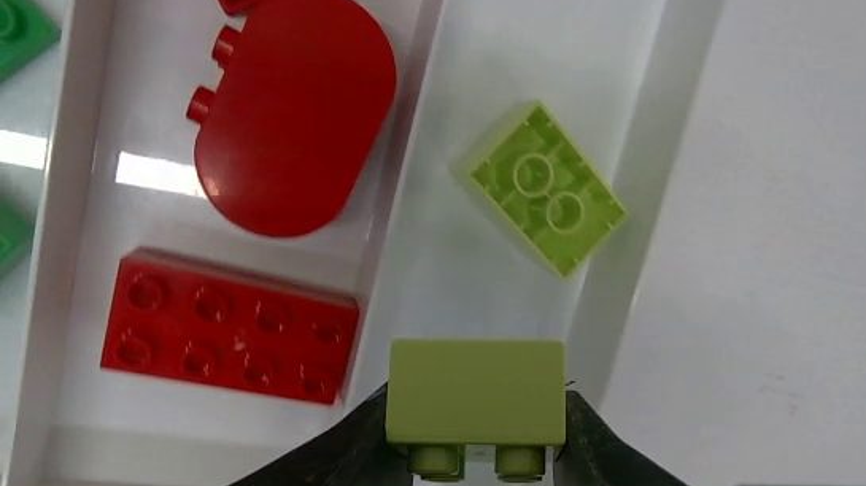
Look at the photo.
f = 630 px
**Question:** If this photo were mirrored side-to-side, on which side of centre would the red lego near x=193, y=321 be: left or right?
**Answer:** Right.

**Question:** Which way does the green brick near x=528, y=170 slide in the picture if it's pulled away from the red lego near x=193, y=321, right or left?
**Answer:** Right.

